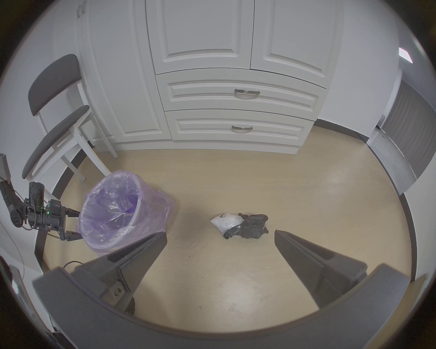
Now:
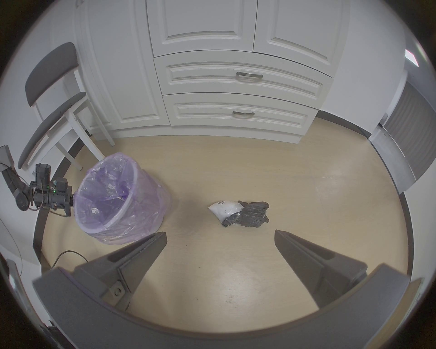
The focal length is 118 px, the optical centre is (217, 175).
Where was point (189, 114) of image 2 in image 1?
[190, 129]
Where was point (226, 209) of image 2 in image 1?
[227, 222]
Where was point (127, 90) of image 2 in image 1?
[130, 105]
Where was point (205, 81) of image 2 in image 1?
[205, 98]
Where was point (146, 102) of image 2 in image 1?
[149, 117]
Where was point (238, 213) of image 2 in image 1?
[239, 226]
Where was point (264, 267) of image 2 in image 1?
[265, 276]
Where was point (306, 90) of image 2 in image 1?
[302, 104]
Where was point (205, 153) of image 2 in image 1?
[206, 167]
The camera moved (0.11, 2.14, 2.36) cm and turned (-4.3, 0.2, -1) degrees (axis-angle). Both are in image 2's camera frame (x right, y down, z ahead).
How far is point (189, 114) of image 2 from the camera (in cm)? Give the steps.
Match in image 1: (190, 129)
Lens distortion: small
With the camera's turn undone = (190, 129) rotated by (4.3, -0.2, 1) degrees = (190, 118)
Disparity in y = 118 - 114 = 4 px, too small to triangulate
Estimated depth ≈ 57.1 cm
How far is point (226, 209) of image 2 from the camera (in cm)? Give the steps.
Match in image 1: (227, 222)
Lens distortion: small
With the camera's turn undone = (227, 222) rotated by (4.3, -0.2, 1) degrees = (226, 212)
Disparity in y = 212 - 209 = 3 px, too small to triangulate
Estimated depth ≈ 36.7 cm
